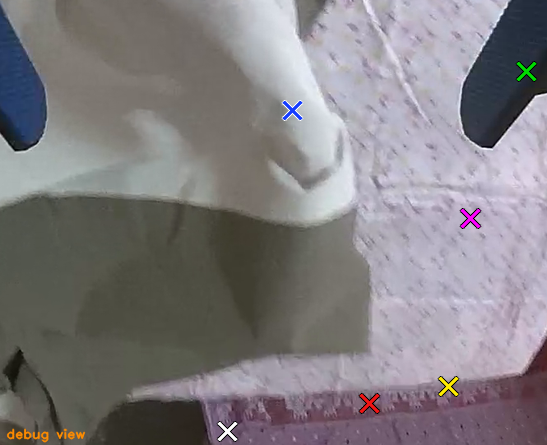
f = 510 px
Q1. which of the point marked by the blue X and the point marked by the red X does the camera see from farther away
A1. the point marked by the red X

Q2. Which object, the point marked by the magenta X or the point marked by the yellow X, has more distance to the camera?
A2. the point marked by the yellow X

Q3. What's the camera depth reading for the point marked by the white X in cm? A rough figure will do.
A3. 109 cm

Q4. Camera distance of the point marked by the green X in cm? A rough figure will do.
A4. 8 cm

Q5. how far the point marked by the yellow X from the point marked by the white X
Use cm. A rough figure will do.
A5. 59 cm

